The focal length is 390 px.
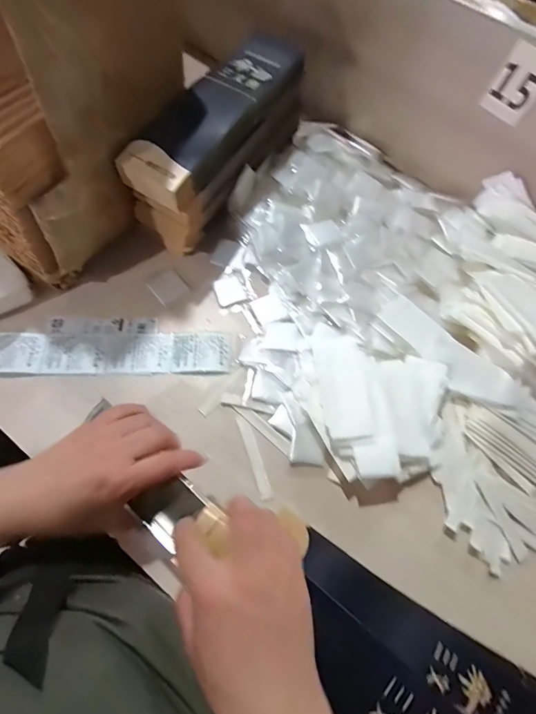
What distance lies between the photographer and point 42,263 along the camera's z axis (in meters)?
0.432

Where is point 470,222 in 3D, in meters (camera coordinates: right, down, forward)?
(0.273, -0.182, 0.522)

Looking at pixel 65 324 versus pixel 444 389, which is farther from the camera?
pixel 65 324

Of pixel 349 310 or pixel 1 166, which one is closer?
pixel 1 166

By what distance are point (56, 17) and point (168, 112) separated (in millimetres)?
141

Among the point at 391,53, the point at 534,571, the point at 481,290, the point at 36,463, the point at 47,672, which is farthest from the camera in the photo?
the point at 391,53

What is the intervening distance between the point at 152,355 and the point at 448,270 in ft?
1.268

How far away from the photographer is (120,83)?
37.1 cm

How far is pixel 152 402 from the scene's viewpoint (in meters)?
0.434

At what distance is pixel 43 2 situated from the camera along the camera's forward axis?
274 mm

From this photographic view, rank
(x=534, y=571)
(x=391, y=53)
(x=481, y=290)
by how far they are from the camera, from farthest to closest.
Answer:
(x=391, y=53)
(x=481, y=290)
(x=534, y=571)

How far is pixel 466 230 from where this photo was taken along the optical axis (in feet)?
1.678

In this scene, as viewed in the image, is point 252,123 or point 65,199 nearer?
point 65,199

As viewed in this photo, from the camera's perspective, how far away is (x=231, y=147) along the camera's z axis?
450mm

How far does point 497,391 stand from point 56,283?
0.518 meters

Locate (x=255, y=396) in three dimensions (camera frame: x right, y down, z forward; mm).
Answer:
(-14, 45, 437)

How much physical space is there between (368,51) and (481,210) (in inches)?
10.45

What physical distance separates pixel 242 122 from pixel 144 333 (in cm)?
26.9

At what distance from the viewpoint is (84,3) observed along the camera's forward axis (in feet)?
1.000

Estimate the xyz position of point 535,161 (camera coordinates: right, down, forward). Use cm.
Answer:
(33.8, -24.7, 48.8)

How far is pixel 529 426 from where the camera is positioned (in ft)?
1.355

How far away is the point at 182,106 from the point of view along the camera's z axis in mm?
421

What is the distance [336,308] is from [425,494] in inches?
8.97
